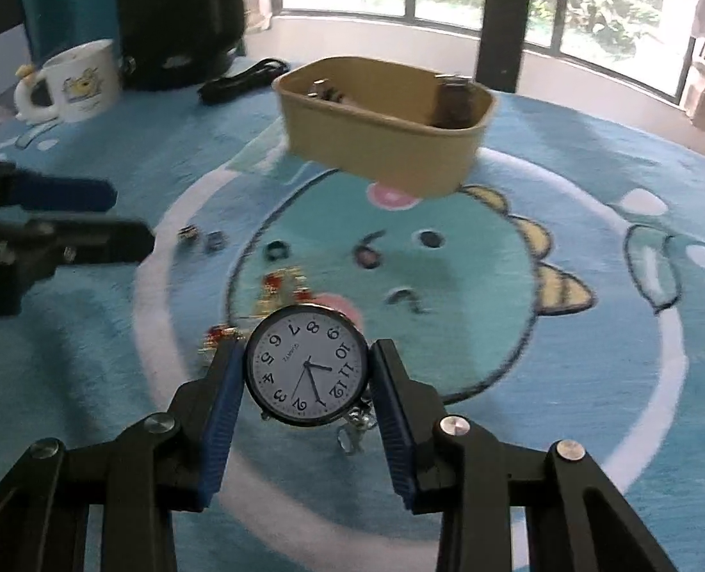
Relative to the camera, the spot at pixel (x=404, y=519) sits at a depth of 0.13 m.
The range offset of the spot at pixel (x=231, y=176) beyond the spot at pixel (x=190, y=393) is 0.18 m.
In the real scene, the spot at pixel (x=98, y=146) and the spot at pixel (x=408, y=139) are separated by 0.29 m, point to point.
Taking depth into account, the spot at pixel (x=43, y=336) and the spot at pixel (x=287, y=274) are 0.14 m apart.
The z-distance from the camera to the spot at pixel (x=287, y=274) is 0.21 m.
Along the camera's viewing axis, the spot at pixel (x=98, y=146) is 0.31 m out.
Of the spot at pixel (x=43, y=336) and the spot at pixel (x=408, y=139), the one nearer the lens is the spot at pixel (x=43, y=336).
The spot at pixel (x=190, y=393) and the spot at pixel (x=231, y=176) sit about 0.22 m from each other.
